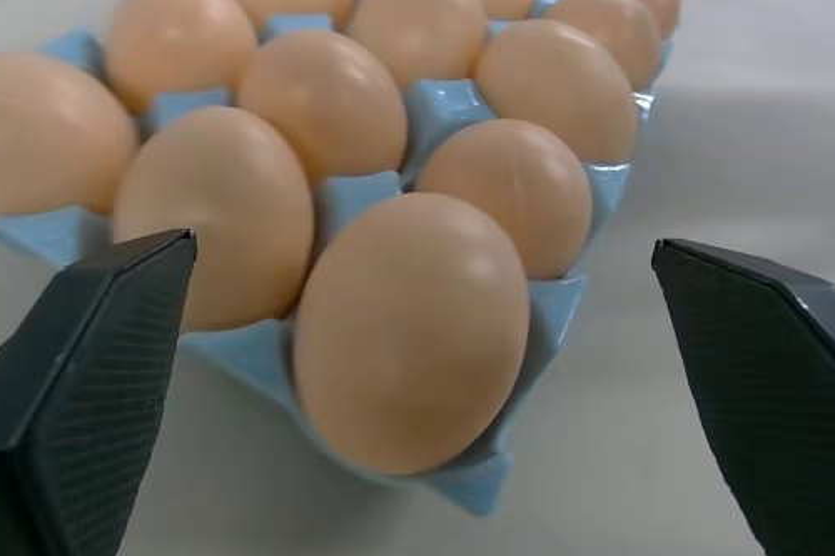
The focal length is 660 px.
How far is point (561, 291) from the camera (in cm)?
12.6
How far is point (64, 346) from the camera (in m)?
0.06
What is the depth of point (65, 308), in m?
0.07
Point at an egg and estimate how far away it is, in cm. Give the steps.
Location: (411, 321)
Edge pixels: (374, 470), (447, 198)
Size in the image = sqrt((447 - 374)**2 + (470 - 198)**2) = 282 px
Actual size ~ 4.4 cm
Distance from the camera = focal length * actual size / size in the image = 660 * 4.4 / 282 = 10.3 cm
